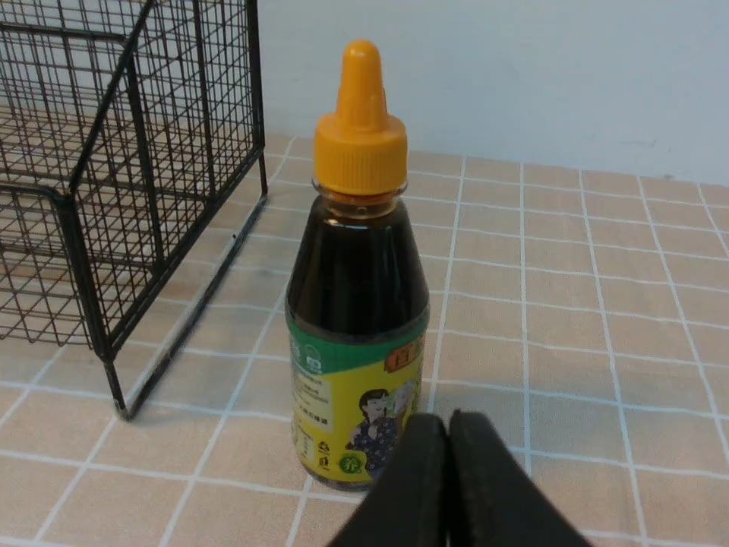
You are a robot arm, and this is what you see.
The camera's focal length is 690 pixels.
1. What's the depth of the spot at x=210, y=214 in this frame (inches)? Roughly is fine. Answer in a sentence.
From the viewpoint of this photo, the spot at x=210, y=214 is 17 inches away.
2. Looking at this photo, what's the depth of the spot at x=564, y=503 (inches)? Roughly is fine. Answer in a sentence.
The spot at x=564, y=503 appears at a camera distance of 12 inches.
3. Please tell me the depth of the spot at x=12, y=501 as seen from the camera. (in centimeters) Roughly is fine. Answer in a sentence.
Looking through the camera, the spot at x=12, y=501 is about 30 centimeters away.
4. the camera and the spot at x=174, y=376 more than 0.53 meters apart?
no
